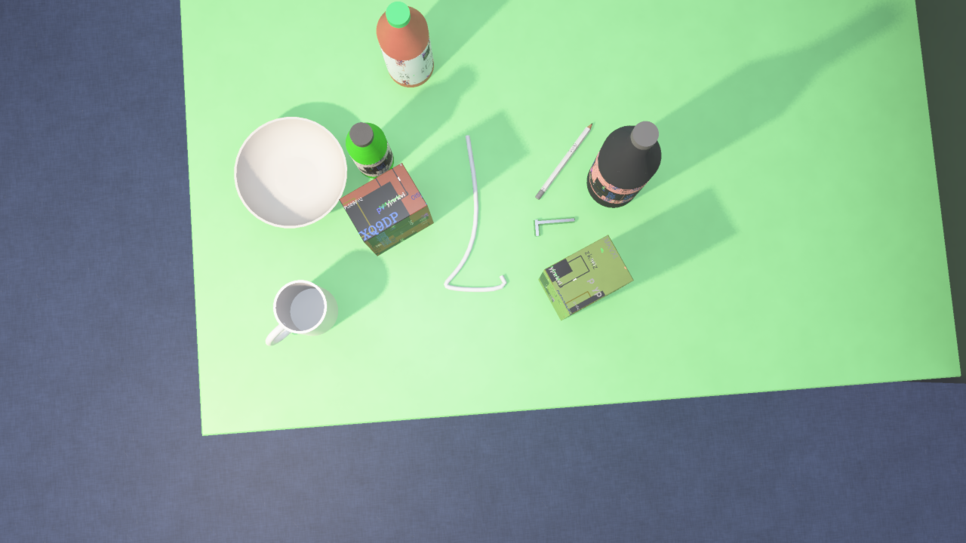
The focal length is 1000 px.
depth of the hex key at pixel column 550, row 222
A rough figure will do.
144 cm
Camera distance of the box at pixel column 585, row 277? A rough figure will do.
128 cm
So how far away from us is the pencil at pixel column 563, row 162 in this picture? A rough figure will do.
145 cm
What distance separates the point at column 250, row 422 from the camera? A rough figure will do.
142 cm
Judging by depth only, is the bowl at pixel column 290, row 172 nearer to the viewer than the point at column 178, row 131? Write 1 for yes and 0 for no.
1
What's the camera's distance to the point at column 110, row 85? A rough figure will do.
238 cm
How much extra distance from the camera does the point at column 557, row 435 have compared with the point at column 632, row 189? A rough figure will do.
100 cm
